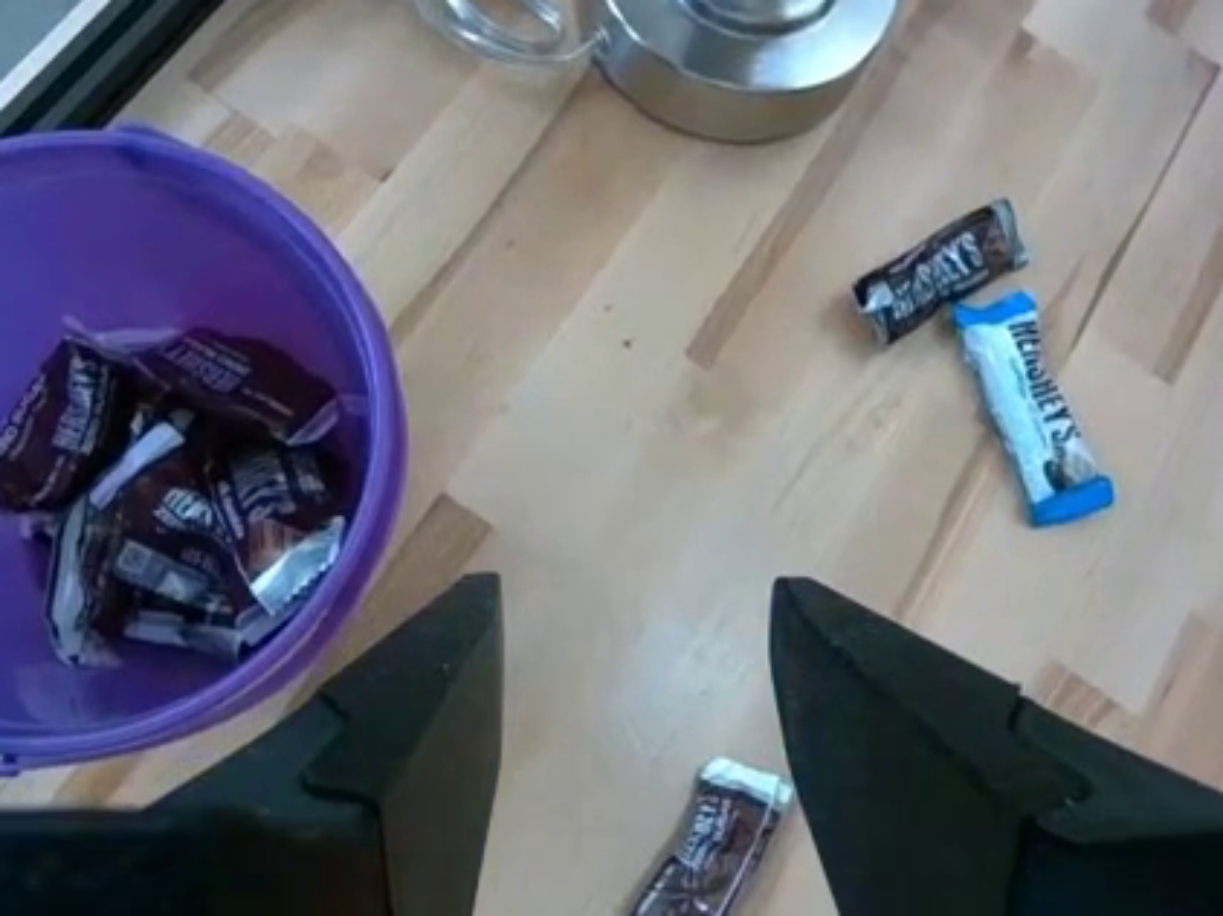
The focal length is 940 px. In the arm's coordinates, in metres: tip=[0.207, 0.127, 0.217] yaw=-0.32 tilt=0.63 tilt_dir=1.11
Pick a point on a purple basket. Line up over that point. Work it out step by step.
Purple basket: at (105, 227)
Spot straight below the gripper: (521, 681)
Offset right in the image ≈ -0.121 m
Offset up in the image ≈ 0.118 m
Image right, in the arm's axes = (cos(yaw), sin(yaw)) = (cos(-0.32), sin(-0.32)) = (0.949, -0.315)
Image up, in the arm's axes = (-sin(yaw), cos(yaw)) = (0.315, 0.949)
Move = offset right × image right + offset up × image up = -0.121 × (0.949, -0.315) + 0.118 × (0.315, 0.949) = (-0.078, 0.150) m
Target = tip + move = (0.207, 0.127) + (-0.078, 0.150) = (0.129, 0.277) m
Distance to move = √((-0.078)² + 0.150²) = 0.169 m
Lined up already (within 0.02 m)? 0.169 ≥ 0.02, so no
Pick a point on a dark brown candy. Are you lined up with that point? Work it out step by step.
Dark brown candy: at (969, 253)
Spot straight below the gripper: (521, 681)
Offset right in the image ≈ 0.175 m
Offset up in the image ≈ 0.163 m
Image right, in the arm's axes = (cos(yaw), sin(yaw)) = (cos(-0.32), sin(-0.32)) = (0.949, -0.315)
Image up, in the arm's axes = (-sin(yaw), cos(yaw)) = (0.315, 0.949)
Move = offset right × image right + offset up × image up = 0.175 × (0.949, -0.315) + 0.163 × (0.315, 0.949) = (0.217, 0.100) m
Target = tip + move = (0.207, 0.127) + (0.217, 0.100) = (0.424, 0.227) m
Distance to move = √(0.217² + 0.100²) = 0.239 m
Lined up (within 0.02 m)? 0.239 ≥ 0.02, so no
